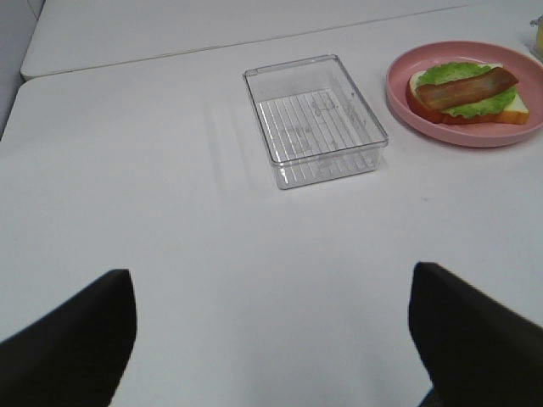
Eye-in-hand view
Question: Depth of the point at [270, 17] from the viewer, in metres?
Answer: 0.769 metres

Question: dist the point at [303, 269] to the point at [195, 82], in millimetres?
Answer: 364 millimetres

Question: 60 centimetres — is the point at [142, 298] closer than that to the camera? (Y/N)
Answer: Y

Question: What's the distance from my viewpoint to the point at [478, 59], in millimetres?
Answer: 608 millimetres

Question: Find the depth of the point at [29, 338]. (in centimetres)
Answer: 8.1 centimetres

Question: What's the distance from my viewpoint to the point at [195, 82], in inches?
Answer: 25.3 inches

